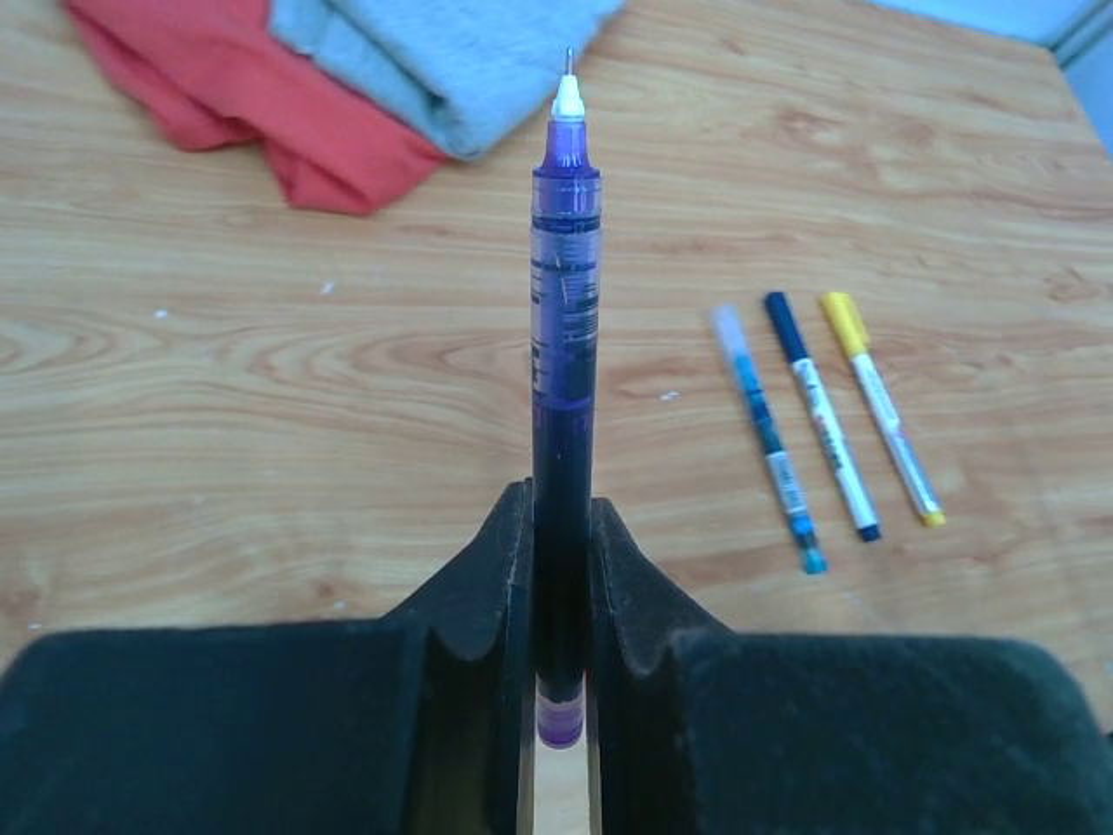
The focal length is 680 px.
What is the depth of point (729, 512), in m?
0.319
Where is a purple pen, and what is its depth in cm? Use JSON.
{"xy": [566, 181], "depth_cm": 8.6}
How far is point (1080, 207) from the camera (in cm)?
55.3
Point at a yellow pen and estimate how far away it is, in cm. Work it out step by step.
Position in the image: (840, 308)
Opposite edges: (832, 293), (939, 525)
Apparent size = sqrt((939 - 832)^2 + (525 - 293)^2) = 255 px
True size ≈ 14.0 cm
Distance = focal length * true size / apparent size = 680 * 14.0 / 255 = 37.3 cm
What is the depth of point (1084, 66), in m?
0.672
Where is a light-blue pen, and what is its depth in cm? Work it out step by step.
Position in the image: (724, 320)
Opposite edges: (720, 307), (817, 573)
Apparent size = sqrt((817 - 720)^2 + (573 - 307)^2) = 283 px
True size ≈ 14.0 cm
Distance = focal length * true size / apparent size = 680 * 14.0 / 283 = 33.6 cm
